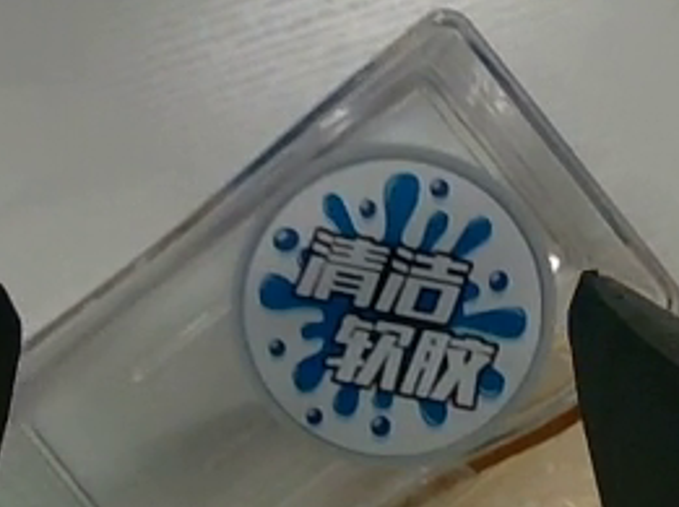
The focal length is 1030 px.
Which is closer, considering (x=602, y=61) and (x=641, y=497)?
(x=641, y=497)

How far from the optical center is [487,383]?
0.667 ft

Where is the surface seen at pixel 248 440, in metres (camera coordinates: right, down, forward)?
(-0.024, 0.050, 0.280)

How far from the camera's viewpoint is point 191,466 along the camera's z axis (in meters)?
0.280

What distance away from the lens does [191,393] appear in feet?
0.914

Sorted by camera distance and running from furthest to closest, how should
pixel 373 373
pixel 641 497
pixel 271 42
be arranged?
pixel 271 42, pixel 373 373, pixel 641 497

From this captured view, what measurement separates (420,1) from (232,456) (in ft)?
0.429

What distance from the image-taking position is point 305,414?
0.668 ft

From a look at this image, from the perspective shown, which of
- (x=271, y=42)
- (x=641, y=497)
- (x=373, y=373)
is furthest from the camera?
(x=271, y=42)

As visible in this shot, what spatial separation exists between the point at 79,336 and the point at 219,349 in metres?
0.038

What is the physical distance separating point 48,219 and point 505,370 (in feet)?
0.440

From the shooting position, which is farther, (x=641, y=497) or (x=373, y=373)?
(x=373, y=373)

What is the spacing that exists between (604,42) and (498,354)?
0.353 ft

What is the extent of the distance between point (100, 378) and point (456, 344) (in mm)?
116

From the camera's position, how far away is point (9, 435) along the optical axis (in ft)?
0.913

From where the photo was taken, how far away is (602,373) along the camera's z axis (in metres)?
0.136

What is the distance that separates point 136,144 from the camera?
271 millimetres

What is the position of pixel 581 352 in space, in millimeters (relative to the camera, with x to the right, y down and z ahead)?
(34, 14, 148)

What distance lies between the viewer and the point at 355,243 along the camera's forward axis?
200mm

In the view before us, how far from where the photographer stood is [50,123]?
0.887ft

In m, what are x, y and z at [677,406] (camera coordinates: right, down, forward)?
(0.035, 0.016, 0.107)

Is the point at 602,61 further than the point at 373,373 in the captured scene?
Yes

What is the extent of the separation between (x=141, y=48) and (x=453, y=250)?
11.4cm
